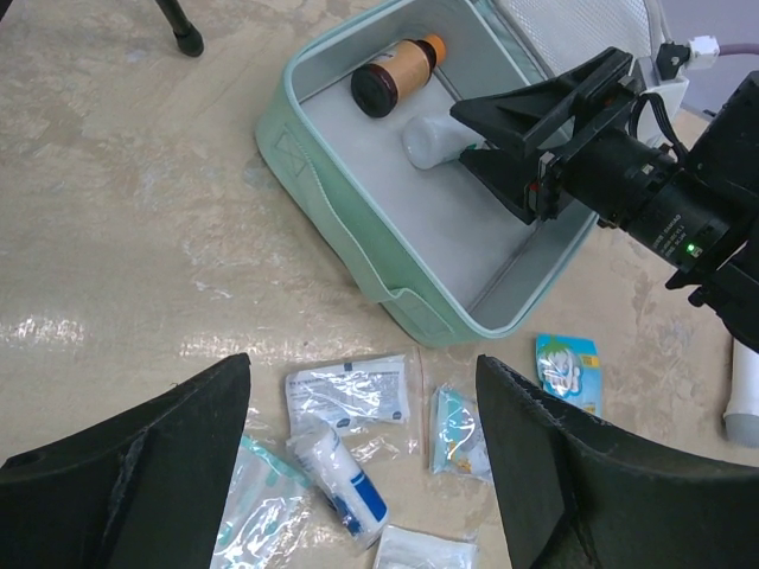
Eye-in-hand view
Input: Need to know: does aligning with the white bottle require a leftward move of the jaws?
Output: no
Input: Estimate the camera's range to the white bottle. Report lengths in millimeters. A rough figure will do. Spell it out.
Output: three hundred ninety-six millimetres
